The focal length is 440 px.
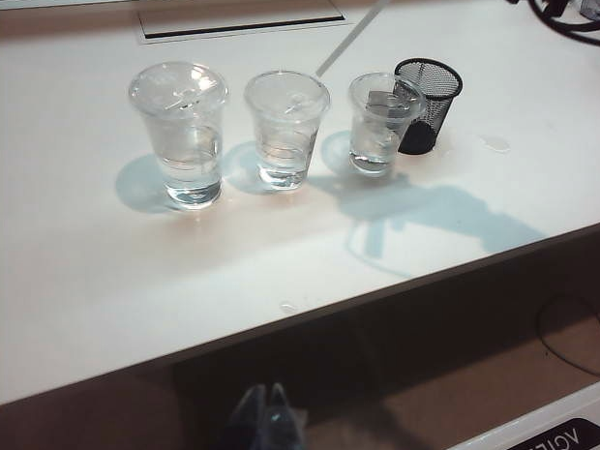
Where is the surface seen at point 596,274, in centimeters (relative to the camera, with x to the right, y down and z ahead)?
(100.4, 16.7, 147.0)

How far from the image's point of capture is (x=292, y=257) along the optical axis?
1.655 ft

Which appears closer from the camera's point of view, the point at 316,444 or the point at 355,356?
the point at 316,444

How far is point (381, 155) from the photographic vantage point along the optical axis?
1.871ft

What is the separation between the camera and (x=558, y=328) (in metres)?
1.324

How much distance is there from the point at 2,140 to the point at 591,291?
1618mm

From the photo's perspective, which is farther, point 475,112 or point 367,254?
point 475,112

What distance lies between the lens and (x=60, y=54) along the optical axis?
713 millimetres

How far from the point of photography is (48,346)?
41.9 cm

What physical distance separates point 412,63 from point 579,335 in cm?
113.5

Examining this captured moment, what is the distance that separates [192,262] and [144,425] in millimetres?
768

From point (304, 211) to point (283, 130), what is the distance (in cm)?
11.4

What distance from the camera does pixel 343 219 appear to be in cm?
54.8

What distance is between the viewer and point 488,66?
80.4 centimetres

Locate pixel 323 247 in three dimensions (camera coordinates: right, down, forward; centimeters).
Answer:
(2.8, 2.6, 51.8)

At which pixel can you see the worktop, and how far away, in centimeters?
(108,285), 46.5 centimeters

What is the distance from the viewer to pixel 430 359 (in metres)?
1.227

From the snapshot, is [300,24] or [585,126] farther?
[300,24]
